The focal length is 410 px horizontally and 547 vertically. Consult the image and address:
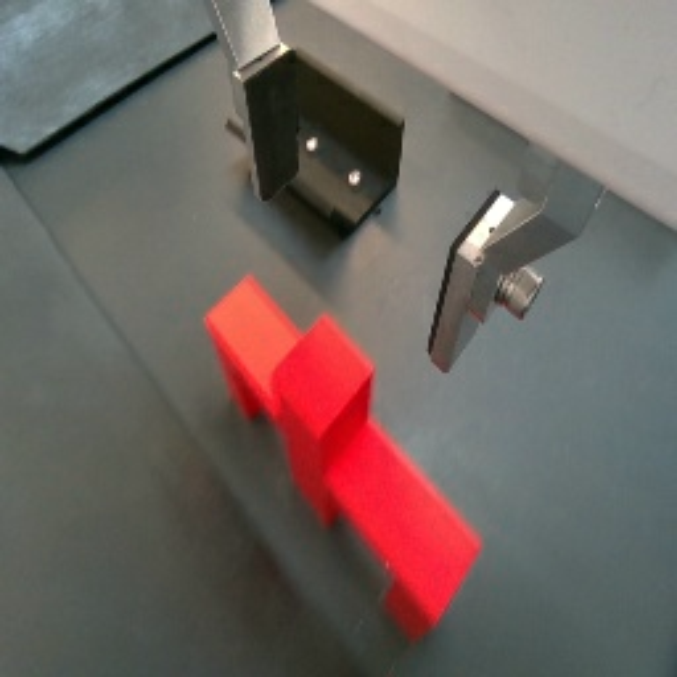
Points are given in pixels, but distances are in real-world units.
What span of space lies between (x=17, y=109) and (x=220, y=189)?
0.201m

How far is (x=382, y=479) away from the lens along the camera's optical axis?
0.601 ft

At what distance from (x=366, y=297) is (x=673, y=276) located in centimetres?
23.5

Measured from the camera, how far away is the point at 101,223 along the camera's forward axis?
0.349 m

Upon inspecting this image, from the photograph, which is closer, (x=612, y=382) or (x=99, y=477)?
(x=99, y=477)

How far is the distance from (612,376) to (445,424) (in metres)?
0.120

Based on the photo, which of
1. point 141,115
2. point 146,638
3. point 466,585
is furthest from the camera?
point 141,115

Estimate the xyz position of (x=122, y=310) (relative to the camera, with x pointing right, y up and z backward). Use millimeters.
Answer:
(-157, 16, -310)

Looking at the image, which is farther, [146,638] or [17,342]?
[17,342]

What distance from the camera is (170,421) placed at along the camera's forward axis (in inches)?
10.10

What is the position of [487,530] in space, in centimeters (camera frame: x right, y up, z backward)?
(9.1, -8.4, -23.8)

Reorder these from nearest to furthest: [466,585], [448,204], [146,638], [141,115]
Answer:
1. [146,638]
2. [466,585]
3. [448,204]
4. [141,115]

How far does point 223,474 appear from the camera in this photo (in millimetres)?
256

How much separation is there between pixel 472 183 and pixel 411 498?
25.2 cm

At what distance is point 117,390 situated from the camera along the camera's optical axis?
0.251m

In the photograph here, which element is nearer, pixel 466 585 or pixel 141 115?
pixel 466 585

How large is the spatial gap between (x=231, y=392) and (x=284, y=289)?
74 millimetres

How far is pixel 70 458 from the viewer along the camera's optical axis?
201 millimetres

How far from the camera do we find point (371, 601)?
0.224m

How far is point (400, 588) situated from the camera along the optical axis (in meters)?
0.182

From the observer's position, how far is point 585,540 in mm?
234

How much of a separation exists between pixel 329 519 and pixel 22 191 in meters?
0.355

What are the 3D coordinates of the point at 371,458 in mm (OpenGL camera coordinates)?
(18, -41, -188)
